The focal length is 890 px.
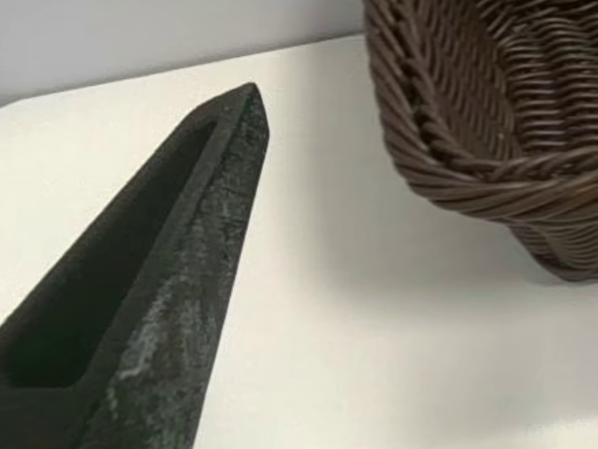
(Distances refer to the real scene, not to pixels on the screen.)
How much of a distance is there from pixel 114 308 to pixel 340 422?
226 millimetres

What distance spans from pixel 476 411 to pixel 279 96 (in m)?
0.186

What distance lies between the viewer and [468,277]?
0.325m

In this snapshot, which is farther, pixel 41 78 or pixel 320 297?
pixel 41 78

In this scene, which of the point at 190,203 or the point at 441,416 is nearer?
the point at 190,203

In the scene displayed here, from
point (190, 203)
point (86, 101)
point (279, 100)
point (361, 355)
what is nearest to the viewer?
point (190, 203)

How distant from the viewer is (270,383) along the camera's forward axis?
0.326 metres

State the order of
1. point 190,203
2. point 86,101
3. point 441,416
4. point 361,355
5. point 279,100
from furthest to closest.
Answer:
point 86,101, point 279,100, point 361,355, point 441,416, point 190,203

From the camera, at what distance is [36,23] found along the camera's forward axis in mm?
435

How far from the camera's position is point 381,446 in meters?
0.297

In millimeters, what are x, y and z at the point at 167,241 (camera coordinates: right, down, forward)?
(-13, 2, 96)

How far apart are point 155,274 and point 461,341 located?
0.232m

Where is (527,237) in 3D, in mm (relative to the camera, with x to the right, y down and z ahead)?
(75, 5, 286)

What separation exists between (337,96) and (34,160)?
141 millimetres

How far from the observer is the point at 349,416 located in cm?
30.8

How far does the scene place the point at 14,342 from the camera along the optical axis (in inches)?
3.46

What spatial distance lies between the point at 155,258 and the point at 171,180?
0.013 metres

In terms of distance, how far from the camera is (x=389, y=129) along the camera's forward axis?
9.55 inches

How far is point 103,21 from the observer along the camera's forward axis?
0.432 metres

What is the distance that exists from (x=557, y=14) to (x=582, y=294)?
134 millimetres

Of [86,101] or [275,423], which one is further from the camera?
[86,101]

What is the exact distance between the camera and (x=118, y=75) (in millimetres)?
458

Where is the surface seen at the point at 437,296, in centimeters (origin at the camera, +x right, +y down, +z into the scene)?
(5.1, 2.6, 32.5)
